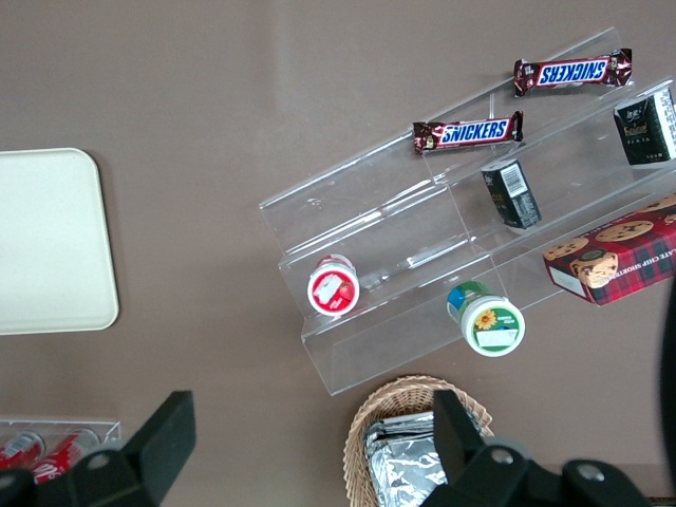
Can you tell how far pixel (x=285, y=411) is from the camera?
62.7 centimeters
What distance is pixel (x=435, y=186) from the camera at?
56.6 centimeters
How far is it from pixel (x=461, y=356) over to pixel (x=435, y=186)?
25.0 centimeters
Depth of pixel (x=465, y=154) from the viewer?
55.9 centimeters
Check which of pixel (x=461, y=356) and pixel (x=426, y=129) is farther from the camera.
pixel (x=461, y=356)
